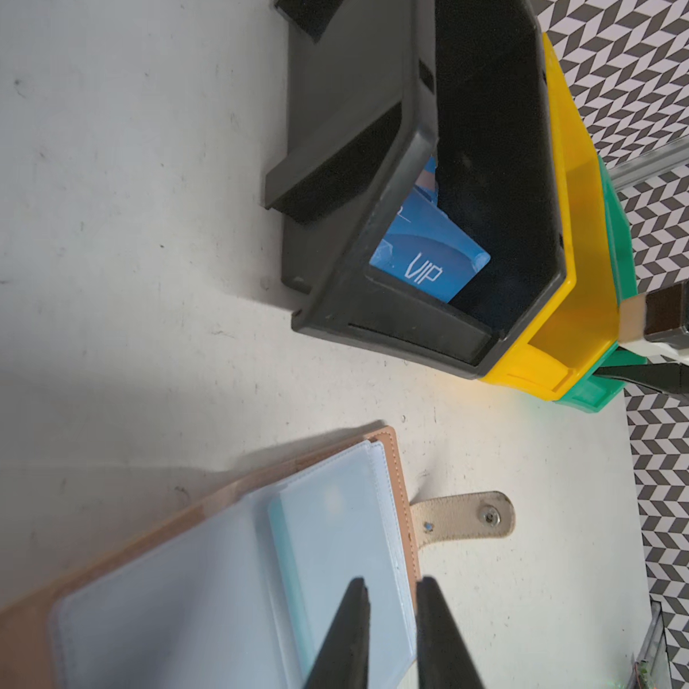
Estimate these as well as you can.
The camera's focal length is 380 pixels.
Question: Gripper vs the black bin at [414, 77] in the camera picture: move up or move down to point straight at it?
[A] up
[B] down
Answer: [A] up

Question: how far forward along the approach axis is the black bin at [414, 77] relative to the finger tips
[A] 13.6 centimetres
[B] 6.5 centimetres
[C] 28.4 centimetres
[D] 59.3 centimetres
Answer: [B] 6.5 centimetres

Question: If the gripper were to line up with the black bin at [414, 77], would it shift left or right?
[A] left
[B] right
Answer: [B] right

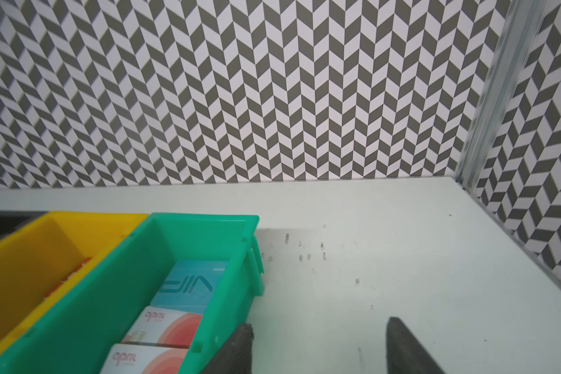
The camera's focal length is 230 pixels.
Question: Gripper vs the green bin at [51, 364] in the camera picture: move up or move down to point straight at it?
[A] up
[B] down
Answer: [B] down

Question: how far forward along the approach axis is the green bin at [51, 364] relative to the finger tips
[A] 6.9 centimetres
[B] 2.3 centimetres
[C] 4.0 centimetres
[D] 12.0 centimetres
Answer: [B] 2.3 centimetres

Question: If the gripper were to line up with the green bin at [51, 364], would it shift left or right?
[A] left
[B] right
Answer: [A] left

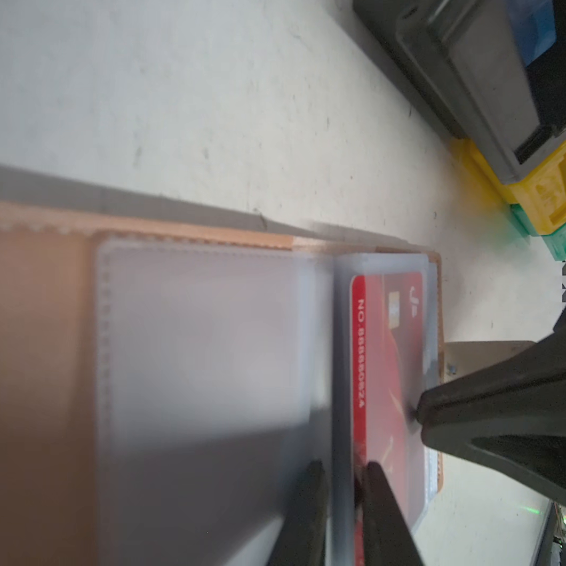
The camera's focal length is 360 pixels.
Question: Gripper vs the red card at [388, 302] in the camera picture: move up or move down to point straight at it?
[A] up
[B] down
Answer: [A] up

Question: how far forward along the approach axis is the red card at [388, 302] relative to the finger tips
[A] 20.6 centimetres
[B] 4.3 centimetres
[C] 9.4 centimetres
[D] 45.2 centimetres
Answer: [B] 4.3 centimetres

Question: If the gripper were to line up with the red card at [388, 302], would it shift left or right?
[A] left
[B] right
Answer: [B] right

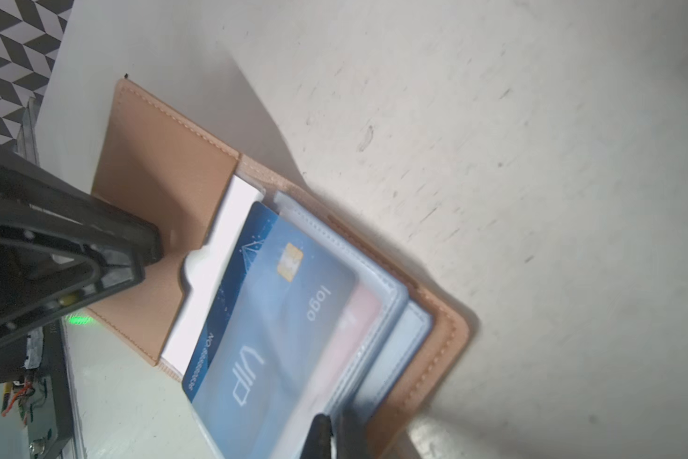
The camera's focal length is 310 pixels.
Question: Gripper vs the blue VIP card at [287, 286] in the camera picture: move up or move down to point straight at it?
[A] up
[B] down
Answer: [A] up

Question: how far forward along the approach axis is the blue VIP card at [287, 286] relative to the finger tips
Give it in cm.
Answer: 2.6 centimetres

